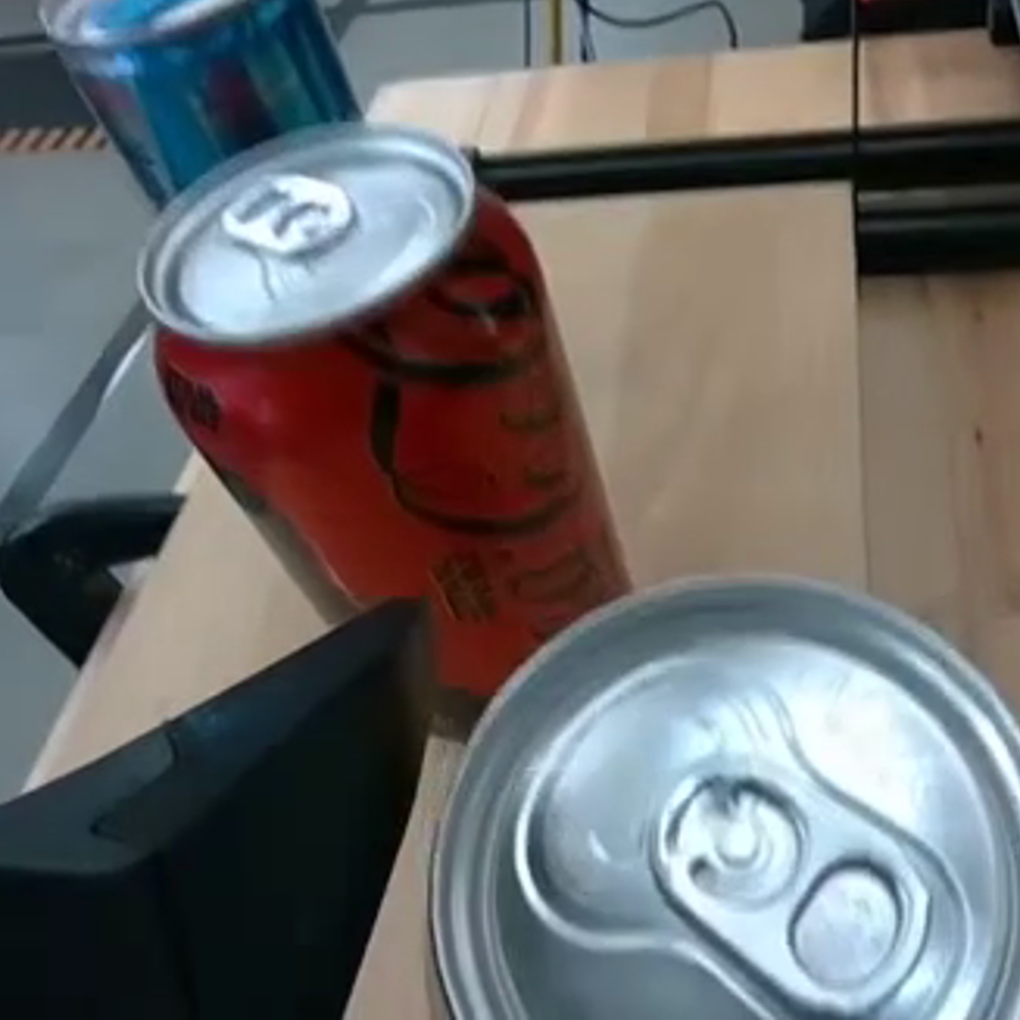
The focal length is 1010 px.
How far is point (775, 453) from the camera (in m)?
0.276
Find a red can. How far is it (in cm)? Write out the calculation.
Pixel: (397, 410)
Edge pixels: (247, 513), (544, 285)
Span in pixels = sqrt((544 - 247)^2 + (513 - 285)^2) = 374 px
Actual span ≈ 6.1 cm
Distance = focal length * actual span / span in pixels = 1010 * 6.1 / 374 = 16.5 cm
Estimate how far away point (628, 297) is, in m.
0.329
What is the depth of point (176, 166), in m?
0.206
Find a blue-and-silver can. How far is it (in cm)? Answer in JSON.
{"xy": [207, 38], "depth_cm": 19.5}
